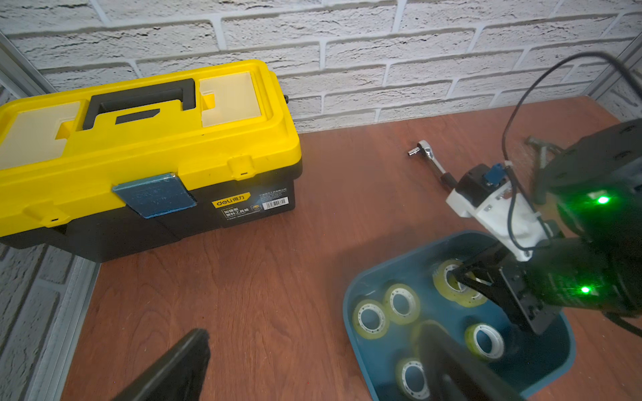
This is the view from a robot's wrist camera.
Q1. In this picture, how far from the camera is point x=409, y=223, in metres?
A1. It's 0.401 metres away.

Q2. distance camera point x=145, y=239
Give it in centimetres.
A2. 34.5 centimetres, roughly.

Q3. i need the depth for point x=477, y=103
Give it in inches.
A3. The camera is 22.2 inches from point x=477, y=103.

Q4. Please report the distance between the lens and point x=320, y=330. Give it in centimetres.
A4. Somewhere near 31.8 centimetres.

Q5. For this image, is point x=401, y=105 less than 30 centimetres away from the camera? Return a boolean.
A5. False

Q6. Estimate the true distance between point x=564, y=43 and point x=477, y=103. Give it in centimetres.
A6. Best guess: 17.2 centimetres.

